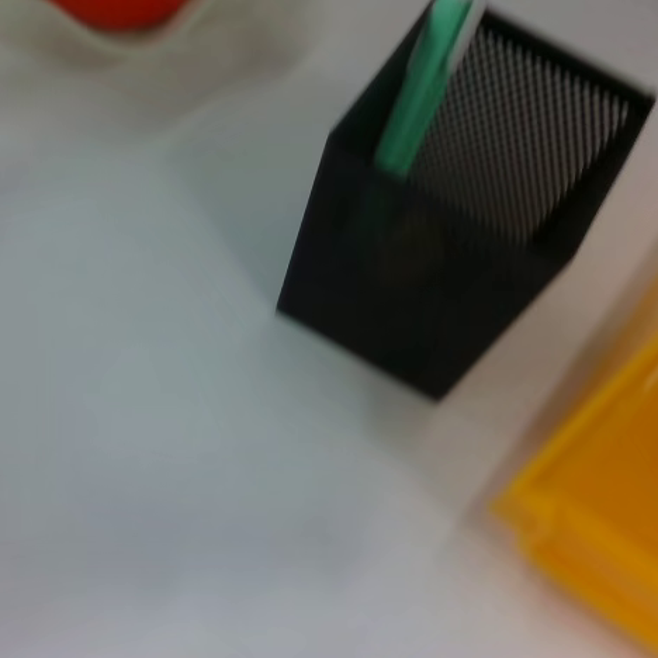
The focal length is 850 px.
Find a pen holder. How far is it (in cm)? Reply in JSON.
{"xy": [470, 256], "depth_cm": 23.6}
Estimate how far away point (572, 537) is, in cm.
25.4
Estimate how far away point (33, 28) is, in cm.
36.7
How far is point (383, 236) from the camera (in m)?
0.250
